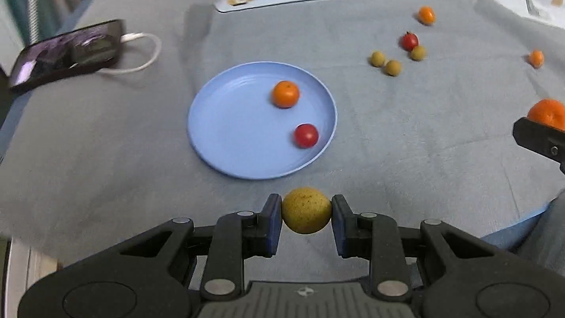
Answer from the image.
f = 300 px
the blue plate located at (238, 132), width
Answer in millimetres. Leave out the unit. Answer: 195
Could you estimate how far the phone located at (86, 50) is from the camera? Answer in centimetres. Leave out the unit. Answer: 24.3
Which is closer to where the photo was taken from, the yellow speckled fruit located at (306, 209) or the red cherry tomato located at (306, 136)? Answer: yellow speckled fruit
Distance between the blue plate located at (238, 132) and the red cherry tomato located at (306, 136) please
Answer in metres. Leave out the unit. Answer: 0.092
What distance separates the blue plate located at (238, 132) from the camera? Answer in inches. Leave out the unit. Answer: 15.0
